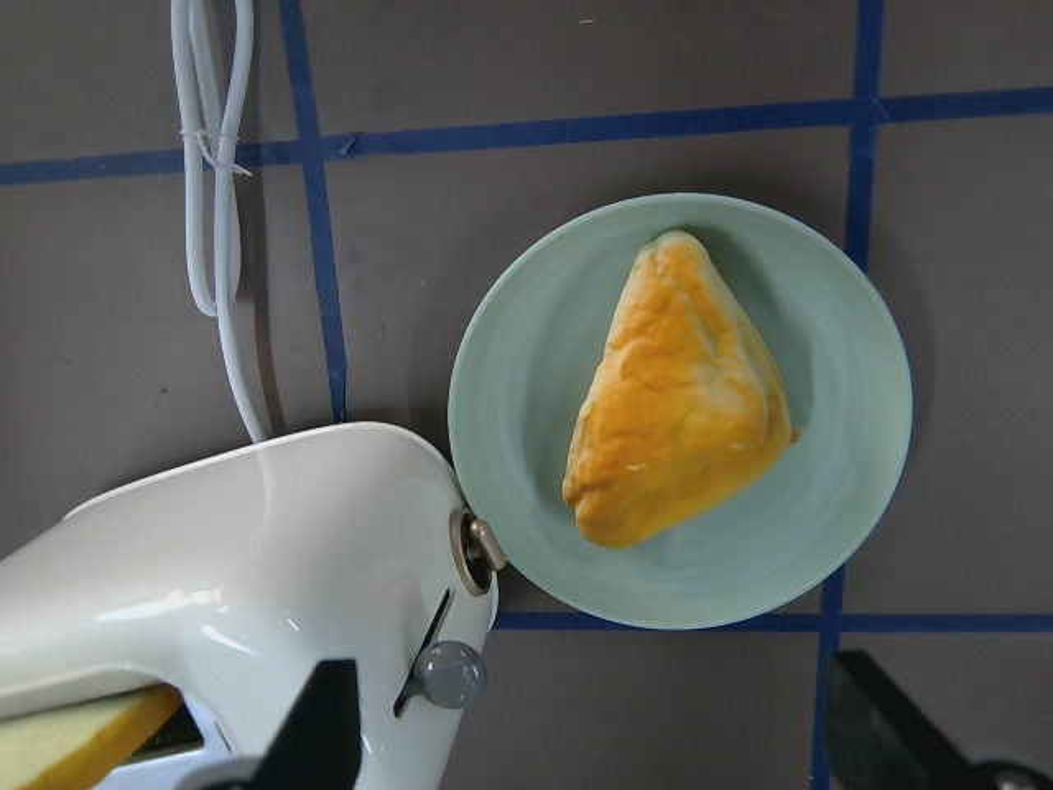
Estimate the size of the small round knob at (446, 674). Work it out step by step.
Physical size ~ 2.4 cm
Edges: (413, 674), (486, 674)
Size in the image = 486 - 413 = 73 px
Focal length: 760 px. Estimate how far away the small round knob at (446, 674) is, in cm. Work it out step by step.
Distance = focal length * physical size / size in the image = 760 * 2.4 / 73 = 25.0 cm
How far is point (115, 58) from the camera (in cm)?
33.9
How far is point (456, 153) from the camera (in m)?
0.334
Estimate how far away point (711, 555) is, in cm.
36.7
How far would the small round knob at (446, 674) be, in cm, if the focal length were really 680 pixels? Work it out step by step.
Distance = focal length * physical size / size in the image = 680 * 2.4 / 73 = 22.4 cm
